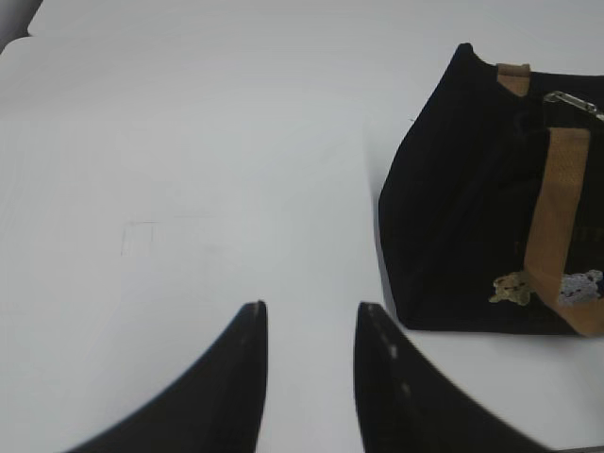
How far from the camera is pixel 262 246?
0.441m

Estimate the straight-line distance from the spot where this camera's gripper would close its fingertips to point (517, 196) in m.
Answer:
0.217

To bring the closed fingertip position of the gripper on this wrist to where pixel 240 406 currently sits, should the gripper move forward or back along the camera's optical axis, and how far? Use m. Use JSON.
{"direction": "back", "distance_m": 0.041}

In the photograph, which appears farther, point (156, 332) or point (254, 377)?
point (156, 332)

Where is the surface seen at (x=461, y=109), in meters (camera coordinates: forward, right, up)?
(0.317, 0.107, 0.071)

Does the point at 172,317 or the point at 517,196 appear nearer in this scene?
the point at 517,196

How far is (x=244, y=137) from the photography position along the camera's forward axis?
0.536 m

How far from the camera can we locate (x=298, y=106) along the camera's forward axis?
578mm

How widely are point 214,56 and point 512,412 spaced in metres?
0.544

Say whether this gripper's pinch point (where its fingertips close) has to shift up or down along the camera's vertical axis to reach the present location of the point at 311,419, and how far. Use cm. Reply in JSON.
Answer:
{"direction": "down", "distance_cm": 11.9}

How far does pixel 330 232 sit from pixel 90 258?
0.734 feet

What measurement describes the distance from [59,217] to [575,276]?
447 millimetres

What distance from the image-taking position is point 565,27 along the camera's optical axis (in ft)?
2.399

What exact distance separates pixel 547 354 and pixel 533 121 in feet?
0.706

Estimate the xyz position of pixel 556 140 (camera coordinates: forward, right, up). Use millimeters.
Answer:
(269, 145, 42)

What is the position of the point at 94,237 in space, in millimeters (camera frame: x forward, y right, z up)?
(437, -197, -23)

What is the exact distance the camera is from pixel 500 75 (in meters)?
0.305

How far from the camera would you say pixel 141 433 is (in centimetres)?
6.5

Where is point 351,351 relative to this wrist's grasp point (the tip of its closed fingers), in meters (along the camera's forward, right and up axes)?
(0.260, 0.036, -0.081)

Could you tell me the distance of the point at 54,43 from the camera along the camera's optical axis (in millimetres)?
639

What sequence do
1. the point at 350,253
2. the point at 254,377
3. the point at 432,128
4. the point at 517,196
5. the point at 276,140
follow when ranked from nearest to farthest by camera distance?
the point at 254,377, the point at 517,196, the point at 432,128, the point at 350,253, the point at 276,140

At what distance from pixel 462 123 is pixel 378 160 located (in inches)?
8.21

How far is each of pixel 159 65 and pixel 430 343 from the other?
0.484 m

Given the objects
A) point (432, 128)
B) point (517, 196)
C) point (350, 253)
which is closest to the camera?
point (517, 196)

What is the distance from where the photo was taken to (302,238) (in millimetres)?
450

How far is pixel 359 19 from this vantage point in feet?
2.375
